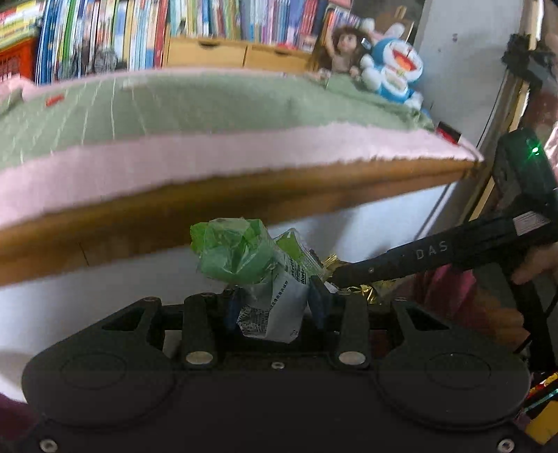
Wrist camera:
Determine whether the bookshelf at (x=139, y=31) is positioned at a distance of less than 300 millimeters from the camera. Write 1 for yes and 0 for no. Answer: 0
Work out how much farther the spot at (x=148, y=187) lies from the camera than the spot at (x=411, y=413) does. I need it in mm. Answer in a sentence. Answer: Relative to the camera, the spot at (x=148, y=187) is deeper than the spot at (x=411, y=413) by 111 millimeters.
Tell me if the spot at (x=79, y=92) is farther away than the bed at (x=243, y=194). Write 1 for yes and 0 for no. Answer: 1
